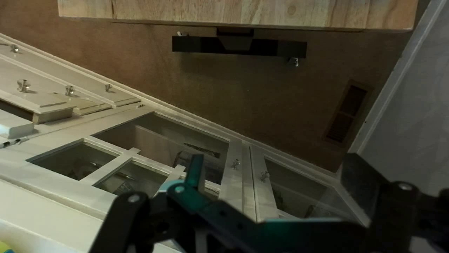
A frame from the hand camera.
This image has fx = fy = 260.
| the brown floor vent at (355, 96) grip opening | 0.106 metres |
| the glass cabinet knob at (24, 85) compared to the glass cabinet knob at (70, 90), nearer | the glass cabinet knob at (24, 85) |
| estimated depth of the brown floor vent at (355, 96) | 1.341 metres |
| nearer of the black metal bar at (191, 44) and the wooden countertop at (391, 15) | the wooden countertop |
